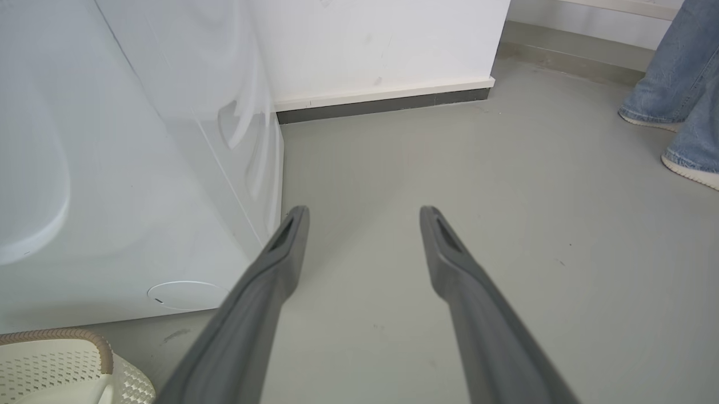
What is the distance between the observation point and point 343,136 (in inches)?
33.12

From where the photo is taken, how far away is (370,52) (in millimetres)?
757

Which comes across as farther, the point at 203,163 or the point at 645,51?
the point at 645,51

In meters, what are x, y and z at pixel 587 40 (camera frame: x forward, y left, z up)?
(1.176, -0.987, 0.703)

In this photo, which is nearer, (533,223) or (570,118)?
(533,223)

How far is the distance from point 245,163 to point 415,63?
59.7cm

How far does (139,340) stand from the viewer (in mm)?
468

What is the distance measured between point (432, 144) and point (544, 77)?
0.618 meters

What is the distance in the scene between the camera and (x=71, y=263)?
0.334 meters

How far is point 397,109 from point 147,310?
0.811 m

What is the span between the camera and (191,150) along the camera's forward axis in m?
0.265

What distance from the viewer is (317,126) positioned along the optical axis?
2.909 ft

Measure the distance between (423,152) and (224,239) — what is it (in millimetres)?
573

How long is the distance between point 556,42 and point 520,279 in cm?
117.0

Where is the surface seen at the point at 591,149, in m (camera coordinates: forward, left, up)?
(0.758, -0.637, 0.144)

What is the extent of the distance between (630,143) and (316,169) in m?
0.889

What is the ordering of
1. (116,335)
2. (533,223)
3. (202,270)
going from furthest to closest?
(533,223), (116,335), (202,270)

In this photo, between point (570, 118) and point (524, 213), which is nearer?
point (524, 213)

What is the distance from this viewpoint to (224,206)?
322 millimetres

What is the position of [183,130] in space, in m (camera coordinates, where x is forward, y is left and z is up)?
(0.253, 0.160, 0.065)

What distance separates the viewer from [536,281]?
509 millimetres

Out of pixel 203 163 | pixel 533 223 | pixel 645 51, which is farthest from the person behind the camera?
pixel 645 51

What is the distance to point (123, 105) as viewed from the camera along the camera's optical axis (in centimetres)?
20.9
